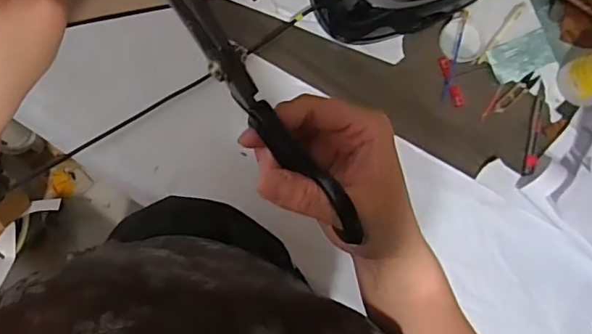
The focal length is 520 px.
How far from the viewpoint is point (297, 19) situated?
0.829 meters

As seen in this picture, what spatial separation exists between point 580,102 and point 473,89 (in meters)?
0.173

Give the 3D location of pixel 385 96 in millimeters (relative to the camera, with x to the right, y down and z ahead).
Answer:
(140, -116, 880)

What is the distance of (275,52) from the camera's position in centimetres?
85.6

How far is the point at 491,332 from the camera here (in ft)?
2.799

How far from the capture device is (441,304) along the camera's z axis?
1.233 ft

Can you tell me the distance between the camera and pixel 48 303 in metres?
0.266

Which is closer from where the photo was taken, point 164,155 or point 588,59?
point 164,155

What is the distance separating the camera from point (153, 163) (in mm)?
778

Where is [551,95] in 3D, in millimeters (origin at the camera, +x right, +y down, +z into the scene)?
(412, -119, 935)

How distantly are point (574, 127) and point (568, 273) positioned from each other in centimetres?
23.5

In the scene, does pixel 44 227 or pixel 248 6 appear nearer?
pixel 248 6

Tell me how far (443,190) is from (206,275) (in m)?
0.586

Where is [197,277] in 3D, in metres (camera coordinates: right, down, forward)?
(-0.066, 0.072, 0.337)

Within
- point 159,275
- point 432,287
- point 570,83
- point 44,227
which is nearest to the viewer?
point 159,275

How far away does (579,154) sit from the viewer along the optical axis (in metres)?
0.904

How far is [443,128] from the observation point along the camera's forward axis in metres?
0.889

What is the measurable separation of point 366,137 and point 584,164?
688 millimetres

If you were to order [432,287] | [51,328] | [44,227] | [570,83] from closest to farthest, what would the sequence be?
[51,328]
[432,287]
[570,83]
[44,227]

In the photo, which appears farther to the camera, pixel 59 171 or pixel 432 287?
pixel 59 171

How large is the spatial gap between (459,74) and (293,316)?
673mm

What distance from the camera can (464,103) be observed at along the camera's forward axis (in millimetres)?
890

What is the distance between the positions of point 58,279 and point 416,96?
708 millimetres
